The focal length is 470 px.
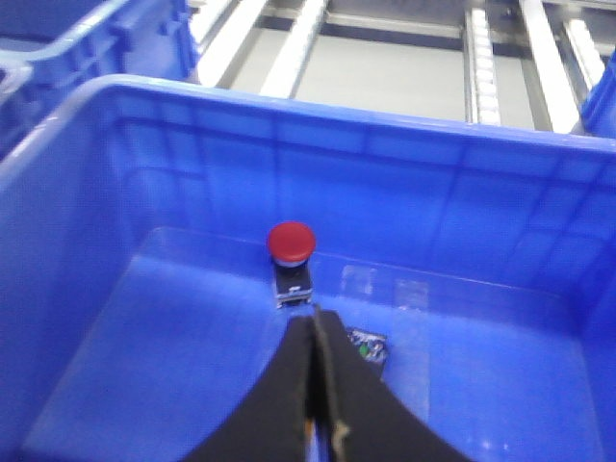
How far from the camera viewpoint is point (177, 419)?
0.33 metres

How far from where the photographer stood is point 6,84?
0.33 metres

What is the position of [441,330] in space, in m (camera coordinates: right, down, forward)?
(0.104, 0.088, 0.381)

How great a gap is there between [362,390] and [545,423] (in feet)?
1.04

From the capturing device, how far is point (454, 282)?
1.350 ft

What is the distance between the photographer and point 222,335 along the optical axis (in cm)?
37.6

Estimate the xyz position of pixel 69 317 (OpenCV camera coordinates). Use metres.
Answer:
(-0.175, 0.069, 0.344)

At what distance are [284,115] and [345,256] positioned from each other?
0.15 metres

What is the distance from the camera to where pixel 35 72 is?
356mm

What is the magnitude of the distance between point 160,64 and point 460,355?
17.21 inches

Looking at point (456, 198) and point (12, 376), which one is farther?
point (456, 198)

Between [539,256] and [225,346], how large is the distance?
0.845 feet

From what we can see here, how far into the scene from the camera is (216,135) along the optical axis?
35.5 centimetres

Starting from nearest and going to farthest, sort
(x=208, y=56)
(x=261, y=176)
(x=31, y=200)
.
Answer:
1. (x=31, y=200)
2. (x=261, y=176)
3. (x=208, y=56)

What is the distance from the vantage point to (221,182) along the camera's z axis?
0.39m

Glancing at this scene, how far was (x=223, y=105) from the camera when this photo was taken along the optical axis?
334 millimetres

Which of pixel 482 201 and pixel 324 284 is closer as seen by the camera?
pixel 482 201

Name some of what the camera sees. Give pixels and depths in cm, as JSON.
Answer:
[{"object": "red button", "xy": [291, 243], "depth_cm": 34.8}]
